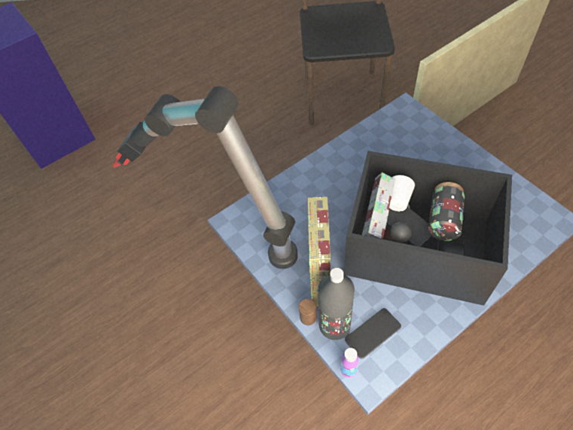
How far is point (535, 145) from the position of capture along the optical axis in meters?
2.60

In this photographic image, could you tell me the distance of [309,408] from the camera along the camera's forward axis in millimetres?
1945

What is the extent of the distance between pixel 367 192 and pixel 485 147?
1297mm

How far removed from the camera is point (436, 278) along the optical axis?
4.456ft

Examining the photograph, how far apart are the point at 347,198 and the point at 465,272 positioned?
0.48m

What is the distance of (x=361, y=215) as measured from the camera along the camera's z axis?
1.59m

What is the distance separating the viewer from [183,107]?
3.682ft

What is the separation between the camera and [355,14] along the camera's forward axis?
2.56m

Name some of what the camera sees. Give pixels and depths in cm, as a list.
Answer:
- box (318, 242): 123.2 cm
- cylinder (307, 312): 135.1 cm
- phone (373, 333): 137.8 cm
- jar (446, 211): 136.1 cm

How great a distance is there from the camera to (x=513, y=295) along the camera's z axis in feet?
7.05

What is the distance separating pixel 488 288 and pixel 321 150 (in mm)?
729

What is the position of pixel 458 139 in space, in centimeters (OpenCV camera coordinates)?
(59.8, -26.2, 175.3)

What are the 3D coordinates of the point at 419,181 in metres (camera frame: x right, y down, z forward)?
(0.393, -0.101, 1.494)

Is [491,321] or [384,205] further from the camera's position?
[491,321]

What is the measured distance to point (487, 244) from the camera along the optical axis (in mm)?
1469

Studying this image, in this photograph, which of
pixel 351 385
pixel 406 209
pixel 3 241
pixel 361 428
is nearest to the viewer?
pixel 351 385

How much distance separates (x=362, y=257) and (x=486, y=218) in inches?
17.96

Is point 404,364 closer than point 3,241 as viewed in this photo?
Yes
